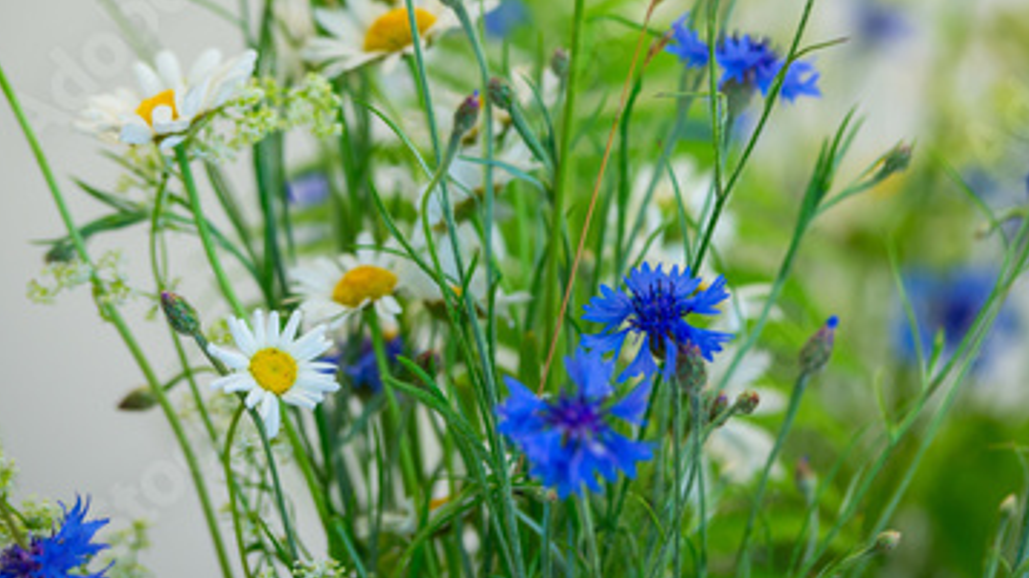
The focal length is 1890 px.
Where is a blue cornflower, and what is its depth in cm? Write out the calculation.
Pixel: (576, 427)
Opposite edges: (504, 432), (639, 421)
Size in pixels = √((639 - 504)² + (432 - 421)²) = 135 px
True size ≈ 2.8 cm
Depth = focal length × true size / size in pixels = 1890 × 2.8 / 135 = 39.2 cm
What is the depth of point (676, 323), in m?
0.408
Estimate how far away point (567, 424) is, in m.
0.387
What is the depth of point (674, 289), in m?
0.410
